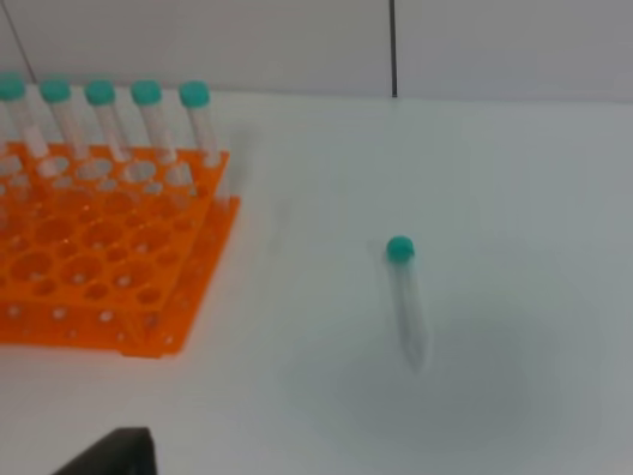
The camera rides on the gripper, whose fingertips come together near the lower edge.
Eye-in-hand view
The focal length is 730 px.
Approach-axis distance from fingertips to the test tube rack located at (110, 251), please.
36.6 centimeters.
To grab the test tube rack located at (110, 251), do I steer left or right?
Left.
